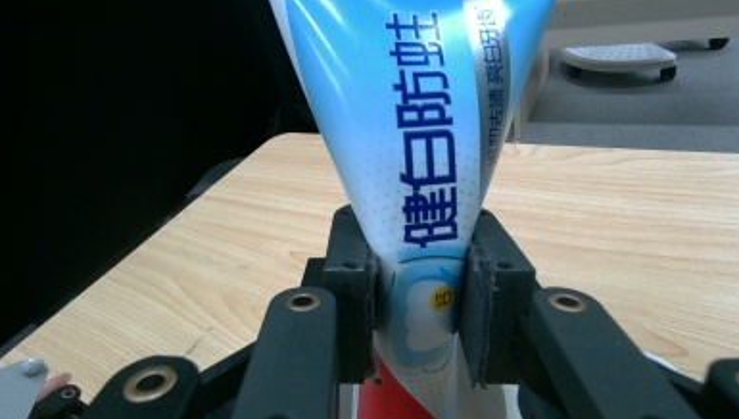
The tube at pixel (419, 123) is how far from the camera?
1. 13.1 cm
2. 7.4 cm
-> 2. 7.4 cm
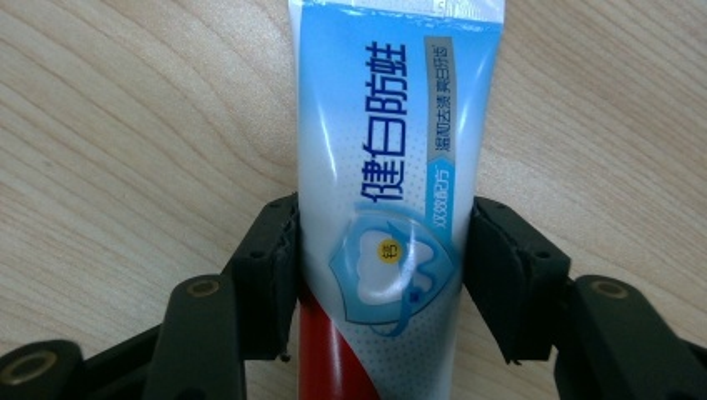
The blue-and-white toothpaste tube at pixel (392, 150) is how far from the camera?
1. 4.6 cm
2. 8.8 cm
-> 2. 8.8 cm
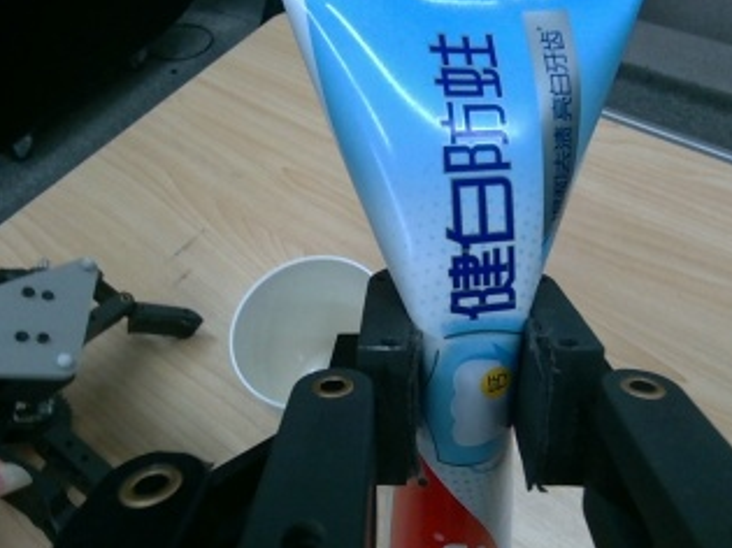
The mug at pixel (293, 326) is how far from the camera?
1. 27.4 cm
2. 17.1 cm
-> 1. 27.4 cm
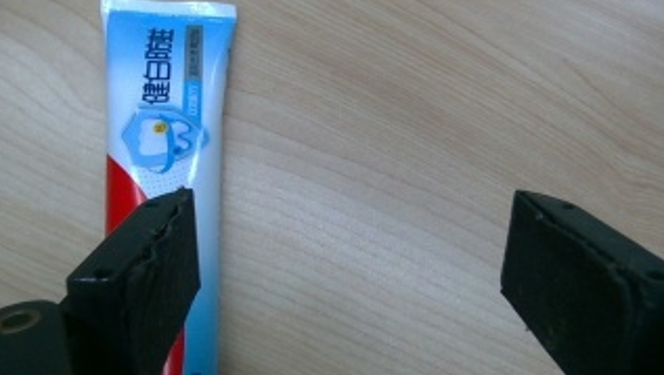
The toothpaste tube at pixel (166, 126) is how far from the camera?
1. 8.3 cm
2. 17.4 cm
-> 2. 17.4 cm
